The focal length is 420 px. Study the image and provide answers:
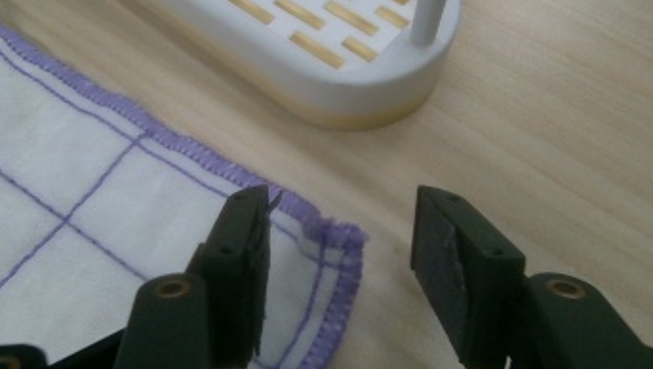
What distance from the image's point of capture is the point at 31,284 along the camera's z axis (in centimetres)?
12.1

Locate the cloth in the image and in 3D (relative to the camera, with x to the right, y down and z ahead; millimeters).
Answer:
[44,181], at (-96, -1, 135)

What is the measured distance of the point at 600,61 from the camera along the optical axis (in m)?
0.153

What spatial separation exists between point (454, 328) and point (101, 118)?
0.134 metres

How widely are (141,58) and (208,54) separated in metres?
0.026

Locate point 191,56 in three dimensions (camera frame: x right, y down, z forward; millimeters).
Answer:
(-52, -49, 156)

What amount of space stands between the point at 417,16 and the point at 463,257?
0.235 feet

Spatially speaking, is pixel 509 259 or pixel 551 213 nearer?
pixel 509 259

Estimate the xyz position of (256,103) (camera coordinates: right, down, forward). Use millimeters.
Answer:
(-25, -29, 147)

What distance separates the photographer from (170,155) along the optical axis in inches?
5.46

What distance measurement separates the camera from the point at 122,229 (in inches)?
5.04

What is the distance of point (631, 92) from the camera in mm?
148

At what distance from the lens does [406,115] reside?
0.143 meters

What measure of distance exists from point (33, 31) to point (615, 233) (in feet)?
0.732

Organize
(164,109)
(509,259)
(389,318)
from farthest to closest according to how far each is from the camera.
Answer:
(164,109) → (389,318) → (509,259)

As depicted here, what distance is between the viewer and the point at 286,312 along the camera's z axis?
0.118 m

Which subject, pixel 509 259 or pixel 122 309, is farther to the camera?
pixel 122 309

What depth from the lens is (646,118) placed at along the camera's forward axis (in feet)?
0.471
